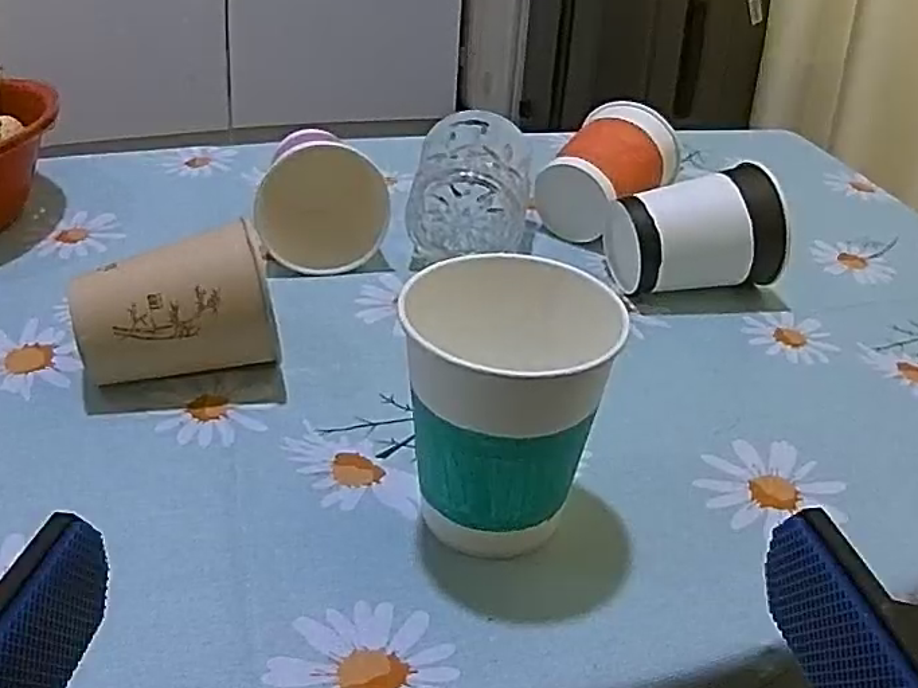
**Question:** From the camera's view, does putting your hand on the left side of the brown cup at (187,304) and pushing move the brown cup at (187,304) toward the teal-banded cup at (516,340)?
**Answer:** Yes

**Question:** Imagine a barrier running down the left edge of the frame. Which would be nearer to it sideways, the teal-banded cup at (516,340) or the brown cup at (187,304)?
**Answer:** The brown cup

